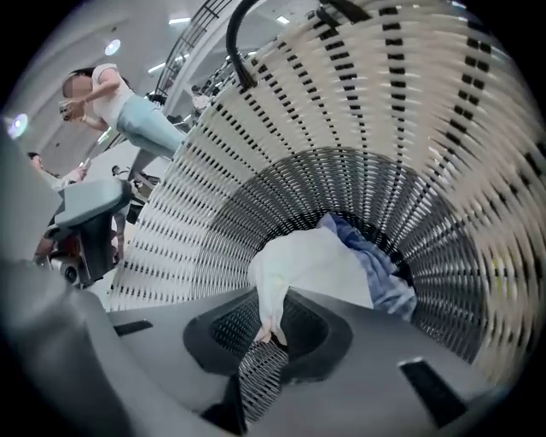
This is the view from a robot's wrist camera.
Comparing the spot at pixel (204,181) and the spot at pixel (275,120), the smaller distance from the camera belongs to the spot at pixel (275,120).
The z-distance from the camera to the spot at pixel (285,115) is 13.2 cm.
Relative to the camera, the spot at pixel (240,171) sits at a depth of 22.0 cm.
